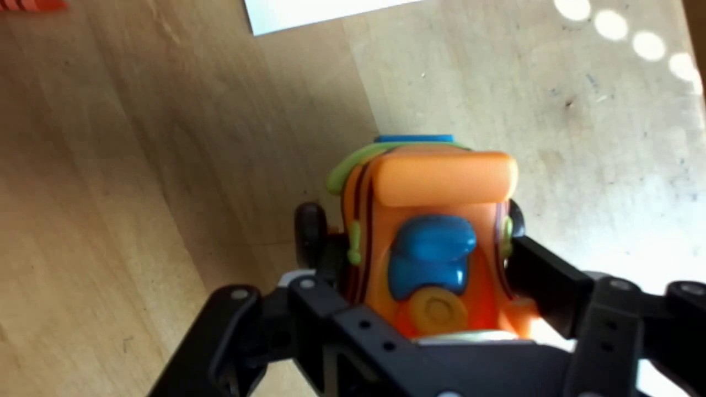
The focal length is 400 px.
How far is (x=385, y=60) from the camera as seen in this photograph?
0.204 m

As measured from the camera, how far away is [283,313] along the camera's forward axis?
0.114 m

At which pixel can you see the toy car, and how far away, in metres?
(444,179), 0.127 metres

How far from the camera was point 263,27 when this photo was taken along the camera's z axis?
195 millimetres

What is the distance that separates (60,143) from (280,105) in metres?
0.105

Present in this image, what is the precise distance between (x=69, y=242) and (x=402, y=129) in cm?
17.3

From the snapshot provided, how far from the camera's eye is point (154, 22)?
0.625 feet

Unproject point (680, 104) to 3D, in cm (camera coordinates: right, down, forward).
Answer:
(18.1, -5.4, 22.5)

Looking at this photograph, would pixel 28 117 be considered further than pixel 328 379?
Yes

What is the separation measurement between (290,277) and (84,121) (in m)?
0.137

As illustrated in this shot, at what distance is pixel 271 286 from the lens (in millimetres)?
208

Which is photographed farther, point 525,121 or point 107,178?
point 525,121

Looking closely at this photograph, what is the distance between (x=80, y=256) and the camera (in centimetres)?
19.8

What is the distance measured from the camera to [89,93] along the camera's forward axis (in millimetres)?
191

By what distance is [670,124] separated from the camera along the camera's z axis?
22.6 centimetres

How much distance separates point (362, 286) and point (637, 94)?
7.64 inches

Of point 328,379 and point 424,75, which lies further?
point 424,75

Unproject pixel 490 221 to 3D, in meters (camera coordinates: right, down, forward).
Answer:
(0.047, 0.007, 0.141)
